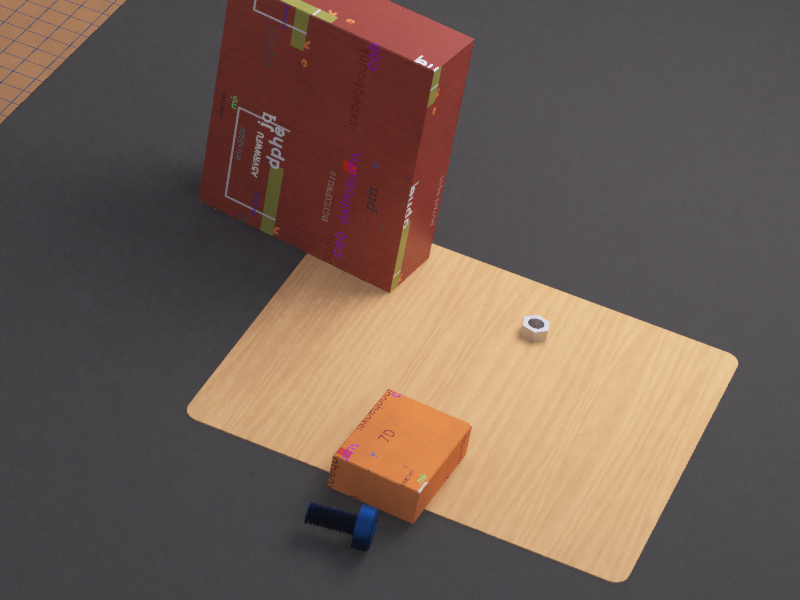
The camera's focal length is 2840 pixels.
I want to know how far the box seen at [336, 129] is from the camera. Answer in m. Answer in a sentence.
The camera is 2.06 m from the box seen at [336, 129].
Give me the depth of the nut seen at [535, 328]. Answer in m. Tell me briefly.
Roughly 2.11 m.
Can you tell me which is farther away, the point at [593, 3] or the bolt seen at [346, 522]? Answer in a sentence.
The point at [593, 3] is further.
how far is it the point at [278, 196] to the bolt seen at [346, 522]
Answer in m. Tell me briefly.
~0.34 m
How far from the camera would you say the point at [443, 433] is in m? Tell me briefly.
Depth: 1.95 m.
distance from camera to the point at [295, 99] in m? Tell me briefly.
Looks like 2.07 m.
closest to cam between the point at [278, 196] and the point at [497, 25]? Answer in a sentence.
The point at [278, 196] sits closer.
